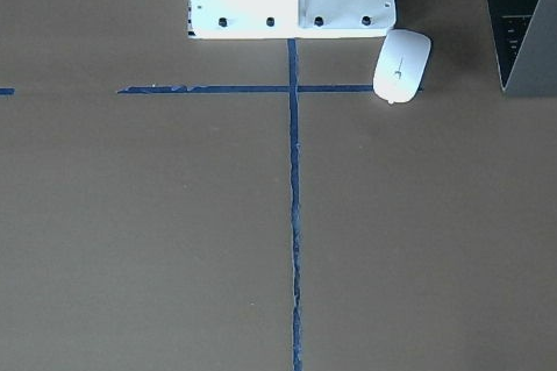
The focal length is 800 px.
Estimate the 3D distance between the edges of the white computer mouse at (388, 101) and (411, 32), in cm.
10.6
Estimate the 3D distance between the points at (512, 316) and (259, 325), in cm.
27.6
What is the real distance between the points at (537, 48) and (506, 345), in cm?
34.1
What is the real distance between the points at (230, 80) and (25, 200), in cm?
28.7
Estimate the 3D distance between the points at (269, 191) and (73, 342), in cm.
27.5
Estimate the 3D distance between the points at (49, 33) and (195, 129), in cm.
23.9
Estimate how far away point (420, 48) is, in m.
1.01
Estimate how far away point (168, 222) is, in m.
0.92
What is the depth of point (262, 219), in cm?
92.1
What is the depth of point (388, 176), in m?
0.96
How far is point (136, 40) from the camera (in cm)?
101.9
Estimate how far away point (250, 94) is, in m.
0.99
